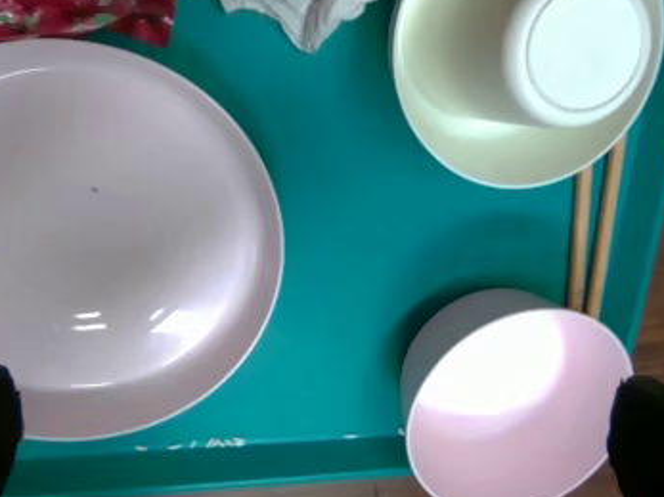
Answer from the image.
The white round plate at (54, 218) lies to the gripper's left.
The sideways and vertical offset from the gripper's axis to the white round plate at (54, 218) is 0.117 meters left and 0.066 meters down.
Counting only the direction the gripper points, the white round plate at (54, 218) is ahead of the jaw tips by 0.170 meters.
